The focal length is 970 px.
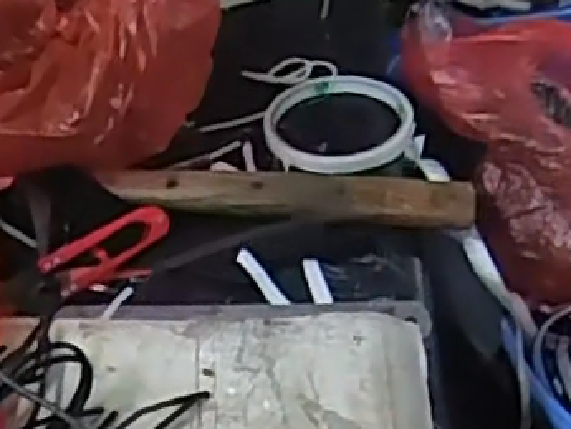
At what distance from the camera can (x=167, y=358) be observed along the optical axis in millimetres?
409

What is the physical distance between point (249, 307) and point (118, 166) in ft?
0.351

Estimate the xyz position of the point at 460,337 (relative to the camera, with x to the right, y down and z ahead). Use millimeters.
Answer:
(89, 62, 486)

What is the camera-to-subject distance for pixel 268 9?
679 millimetres

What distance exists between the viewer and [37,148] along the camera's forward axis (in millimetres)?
466

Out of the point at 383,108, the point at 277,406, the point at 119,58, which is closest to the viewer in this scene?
the point at 277,406

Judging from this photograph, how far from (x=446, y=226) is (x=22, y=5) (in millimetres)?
287

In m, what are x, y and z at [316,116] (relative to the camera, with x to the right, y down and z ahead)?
(0.019, -0.059, 0.589)

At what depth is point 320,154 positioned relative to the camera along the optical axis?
54.1cm

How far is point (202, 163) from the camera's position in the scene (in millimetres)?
553

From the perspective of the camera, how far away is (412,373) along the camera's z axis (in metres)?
0.409

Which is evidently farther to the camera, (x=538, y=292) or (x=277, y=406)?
(x=538, y=292)

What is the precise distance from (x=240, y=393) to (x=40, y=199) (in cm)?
16.5

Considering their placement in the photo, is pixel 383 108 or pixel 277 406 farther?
pixel 383 108

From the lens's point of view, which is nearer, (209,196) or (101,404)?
(101,404)

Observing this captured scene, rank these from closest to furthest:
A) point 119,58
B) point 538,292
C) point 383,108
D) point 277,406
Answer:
1. point 277,406
2. point 119,58
3. point 383,108
4. point 538,292

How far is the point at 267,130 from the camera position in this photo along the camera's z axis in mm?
566

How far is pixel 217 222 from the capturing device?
1.632ft

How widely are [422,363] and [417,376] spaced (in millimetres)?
12

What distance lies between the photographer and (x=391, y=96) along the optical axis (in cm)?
58.9

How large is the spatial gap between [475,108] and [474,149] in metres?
0.031

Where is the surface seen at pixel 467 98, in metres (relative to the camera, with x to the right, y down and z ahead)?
(0.132, -0.084, 0.702)

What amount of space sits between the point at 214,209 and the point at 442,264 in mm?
122
